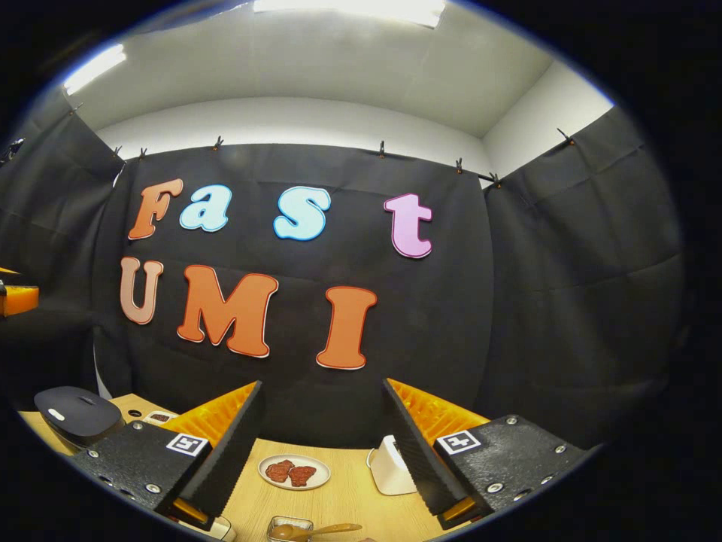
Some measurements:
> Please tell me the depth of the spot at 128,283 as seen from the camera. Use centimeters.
65.8 cm
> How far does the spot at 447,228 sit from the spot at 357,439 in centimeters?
94.8 cm
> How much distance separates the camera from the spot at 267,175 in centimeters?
82.3 cm
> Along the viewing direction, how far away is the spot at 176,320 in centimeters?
66.4 cm
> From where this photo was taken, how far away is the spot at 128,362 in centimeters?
58.9 cm
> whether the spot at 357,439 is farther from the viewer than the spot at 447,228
No
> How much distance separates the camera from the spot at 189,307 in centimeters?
67.1 cm
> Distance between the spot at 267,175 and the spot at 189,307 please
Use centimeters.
63.9 cm
